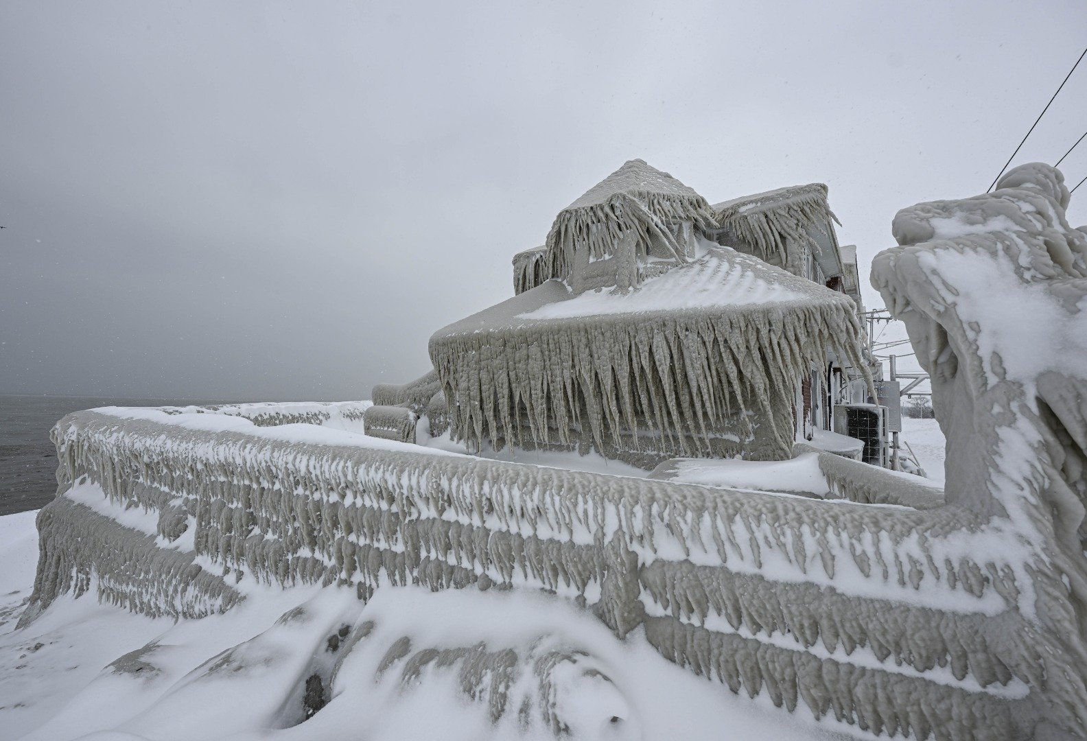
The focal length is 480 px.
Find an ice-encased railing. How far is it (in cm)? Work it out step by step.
Location: (609, 556)
Edges: (61, 464), (1050, 639)
Apparent size = √((1050 − 61)² + (639 − 464)²) = 1004 px
True size ≈ 1035.1 cm
Depth = focal length × true size / apparent size = 480 × 1035.1 / 1004 = 494.9 cm
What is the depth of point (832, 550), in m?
4.49
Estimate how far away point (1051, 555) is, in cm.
399.5
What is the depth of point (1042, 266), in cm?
419.9
